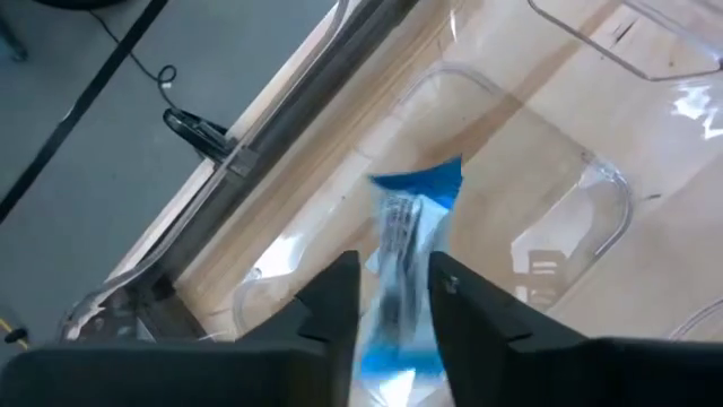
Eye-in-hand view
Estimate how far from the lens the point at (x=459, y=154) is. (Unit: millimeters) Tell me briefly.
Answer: The depth of the point at (x=459, y=154) is 218 millimeters.
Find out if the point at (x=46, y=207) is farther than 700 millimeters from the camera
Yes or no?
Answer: Yes.
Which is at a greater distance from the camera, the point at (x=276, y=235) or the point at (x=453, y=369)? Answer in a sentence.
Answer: Of the point at (x=276, y=235) and the point at (x=453, y=369), the one sitting further away is the point at (x=276, y=235).
